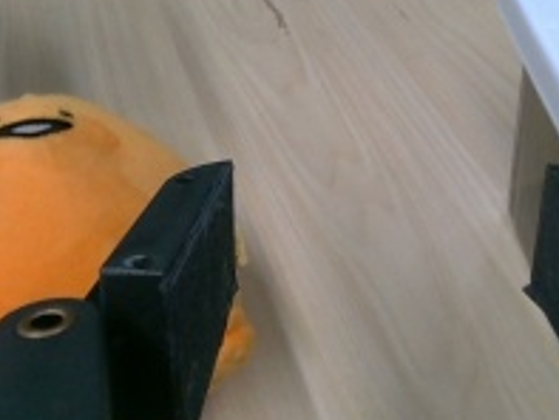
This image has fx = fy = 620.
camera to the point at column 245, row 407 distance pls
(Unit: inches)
10.5 in
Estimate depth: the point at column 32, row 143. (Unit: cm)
21.9 cm
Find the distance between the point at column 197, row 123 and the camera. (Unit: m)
0.373 m
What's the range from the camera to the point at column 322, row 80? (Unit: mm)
387 mm
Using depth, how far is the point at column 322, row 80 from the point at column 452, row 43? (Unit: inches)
3.7 in
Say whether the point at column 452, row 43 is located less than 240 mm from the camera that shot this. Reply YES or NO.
NO
